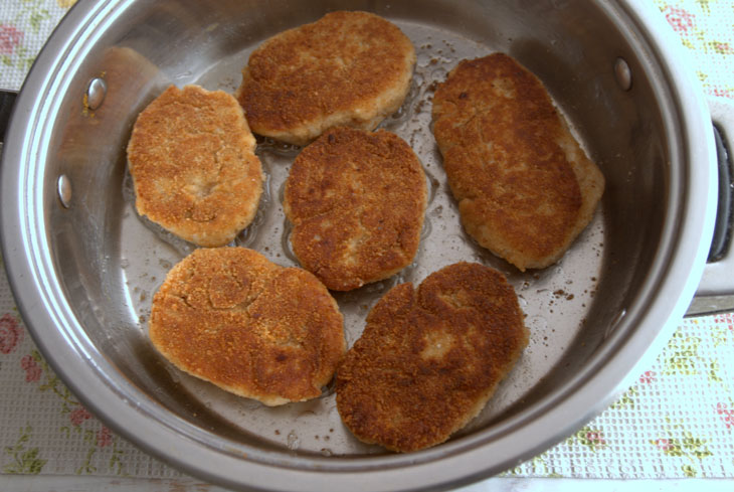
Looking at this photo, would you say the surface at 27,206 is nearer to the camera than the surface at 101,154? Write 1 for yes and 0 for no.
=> 1
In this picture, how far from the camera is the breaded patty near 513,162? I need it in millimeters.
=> 377 mm.
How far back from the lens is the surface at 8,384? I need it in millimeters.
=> 365 mm.
